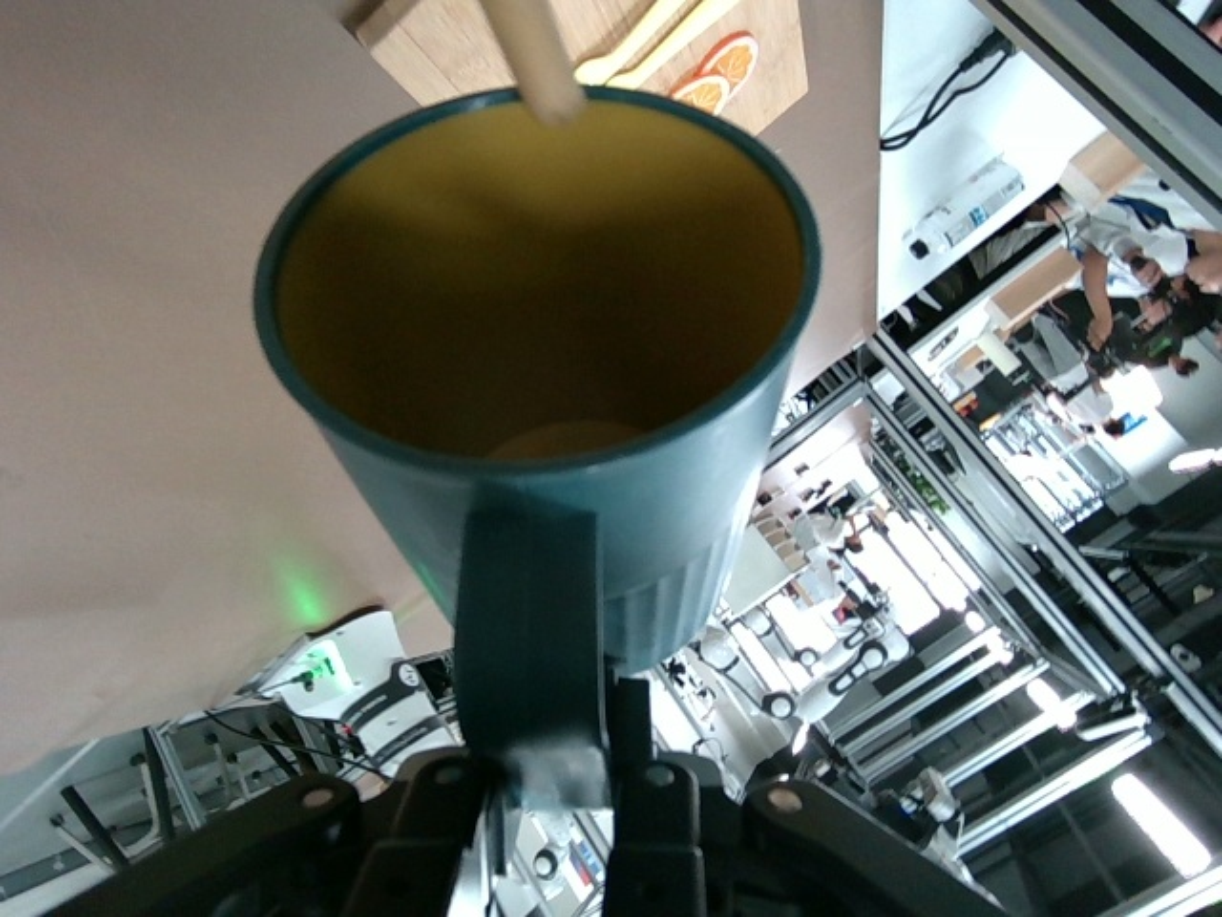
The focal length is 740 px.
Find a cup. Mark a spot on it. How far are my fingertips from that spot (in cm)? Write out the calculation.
Where the fingertips would meet: at (570, 746), depth ~ 16.4 cm
Cup: at (573, 497), depth ~ 9.7 cm
Forward = object depth - fingertip depth = 9.7 - 16.4 = -6.7 cm
Right of the fingertips ~ 0.5 cm
Down from the fingertips ~ -5.8 cm
Distance = sqrt(forward**2 + right**2 + down**2) = sqrt((-6.7)**2 + 0.5**2 + (-5.8)**2) = 8.9 cm
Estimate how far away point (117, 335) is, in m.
0.432
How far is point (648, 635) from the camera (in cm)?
14.2
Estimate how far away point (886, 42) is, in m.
0.675
